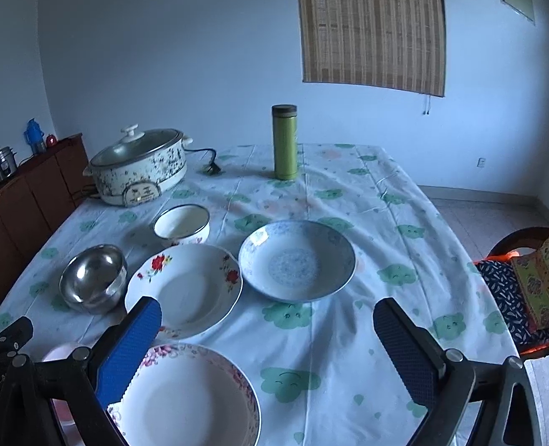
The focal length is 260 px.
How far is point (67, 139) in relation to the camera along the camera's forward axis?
1776mm

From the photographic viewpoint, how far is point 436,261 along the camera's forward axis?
0.39 metres

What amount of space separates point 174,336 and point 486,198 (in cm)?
291.8

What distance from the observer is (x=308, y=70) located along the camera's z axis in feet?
5.35

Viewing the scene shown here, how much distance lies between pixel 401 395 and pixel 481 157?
2.53m

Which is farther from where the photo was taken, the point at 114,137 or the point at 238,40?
the point at 114,137

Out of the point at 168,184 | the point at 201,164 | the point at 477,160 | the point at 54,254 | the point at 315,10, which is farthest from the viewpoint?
the point at 477,160

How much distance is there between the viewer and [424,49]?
4.510ft

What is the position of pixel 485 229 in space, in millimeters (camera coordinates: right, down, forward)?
(1865, 49, 1694)

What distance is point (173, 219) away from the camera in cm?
47.4

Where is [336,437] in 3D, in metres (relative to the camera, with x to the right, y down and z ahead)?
(0.065, 0.219, 0.188)

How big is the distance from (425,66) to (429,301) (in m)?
1.98

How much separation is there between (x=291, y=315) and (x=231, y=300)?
81 millimetres

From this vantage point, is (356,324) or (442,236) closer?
(356,324)

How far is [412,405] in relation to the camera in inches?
7.98

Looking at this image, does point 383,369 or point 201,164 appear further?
point 201,164

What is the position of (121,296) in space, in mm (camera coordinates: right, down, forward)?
(-228, 110, 322)

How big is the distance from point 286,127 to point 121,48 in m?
2.00

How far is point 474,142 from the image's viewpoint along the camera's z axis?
1.72 m

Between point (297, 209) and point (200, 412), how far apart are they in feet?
1.35

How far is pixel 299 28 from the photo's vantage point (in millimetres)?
1423

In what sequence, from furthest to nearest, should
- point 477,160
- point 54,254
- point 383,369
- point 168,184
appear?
point 477,160 > point 168,184 > point 54,254 > point 383,369

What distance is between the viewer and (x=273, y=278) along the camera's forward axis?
378 mm
